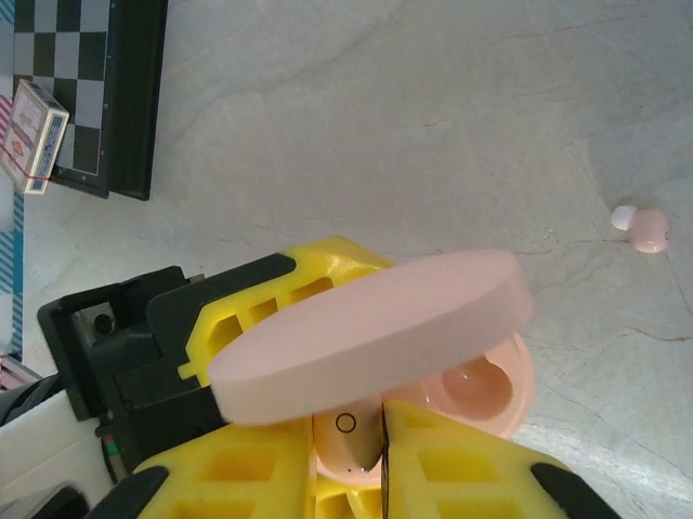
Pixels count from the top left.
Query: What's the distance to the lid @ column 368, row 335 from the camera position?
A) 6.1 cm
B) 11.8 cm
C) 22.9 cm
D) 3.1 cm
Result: A) 6.1 cm
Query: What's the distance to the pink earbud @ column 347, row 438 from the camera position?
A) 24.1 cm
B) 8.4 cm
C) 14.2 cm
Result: B) 8.4 cm
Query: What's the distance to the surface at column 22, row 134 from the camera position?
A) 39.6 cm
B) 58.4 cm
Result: A) 39.6 cm
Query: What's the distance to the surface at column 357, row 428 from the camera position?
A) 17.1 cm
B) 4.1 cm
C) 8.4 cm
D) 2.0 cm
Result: C) 8.4 cm
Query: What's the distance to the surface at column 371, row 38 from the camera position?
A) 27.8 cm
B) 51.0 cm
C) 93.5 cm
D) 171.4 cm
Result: A) 27.8 cm
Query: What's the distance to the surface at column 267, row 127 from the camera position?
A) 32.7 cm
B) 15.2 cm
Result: A) 32.7 cm
